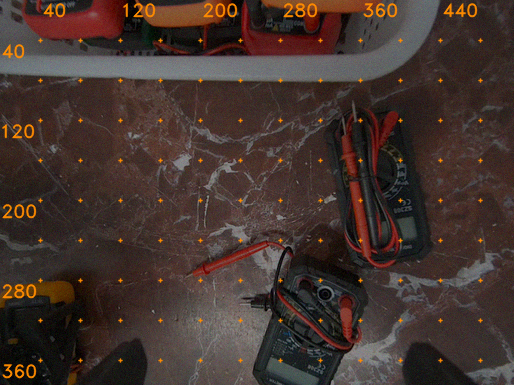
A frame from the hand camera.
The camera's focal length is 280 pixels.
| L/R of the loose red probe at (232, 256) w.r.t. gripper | left |
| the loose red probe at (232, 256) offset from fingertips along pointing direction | 6.1 in |
